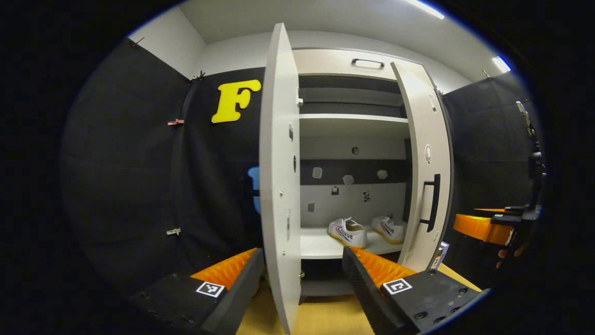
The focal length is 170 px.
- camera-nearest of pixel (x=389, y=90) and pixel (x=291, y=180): pixel (x=291, y=180)
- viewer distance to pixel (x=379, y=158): 66.6 centimeters
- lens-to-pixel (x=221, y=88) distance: 86.0 centimeters
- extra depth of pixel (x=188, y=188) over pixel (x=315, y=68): 35.6 centimeters
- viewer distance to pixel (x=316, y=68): 43.2 centimeters
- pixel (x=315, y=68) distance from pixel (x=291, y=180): 41.8 centimeters
